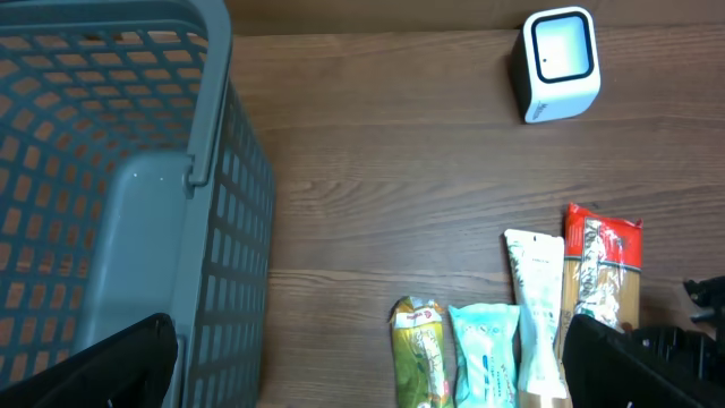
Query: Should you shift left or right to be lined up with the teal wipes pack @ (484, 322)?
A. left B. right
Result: B
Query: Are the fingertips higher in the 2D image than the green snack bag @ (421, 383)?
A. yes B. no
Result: A
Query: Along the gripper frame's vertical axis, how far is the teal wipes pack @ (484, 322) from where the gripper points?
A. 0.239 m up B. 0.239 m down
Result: B
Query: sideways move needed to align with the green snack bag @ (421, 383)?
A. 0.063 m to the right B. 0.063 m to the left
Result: A
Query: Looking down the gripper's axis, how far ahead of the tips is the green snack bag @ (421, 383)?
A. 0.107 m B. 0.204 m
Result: B
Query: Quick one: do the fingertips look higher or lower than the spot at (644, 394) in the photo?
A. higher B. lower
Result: A
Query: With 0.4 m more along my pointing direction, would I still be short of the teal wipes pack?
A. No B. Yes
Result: A
